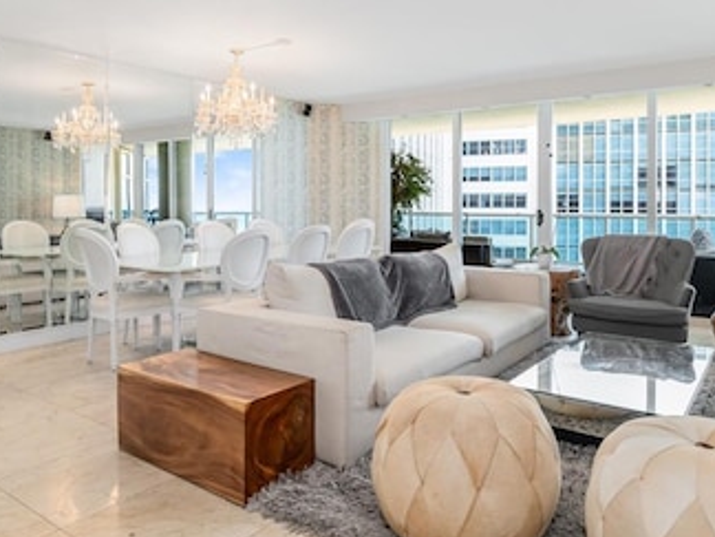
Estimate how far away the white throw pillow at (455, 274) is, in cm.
414.5
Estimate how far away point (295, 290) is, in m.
3.02
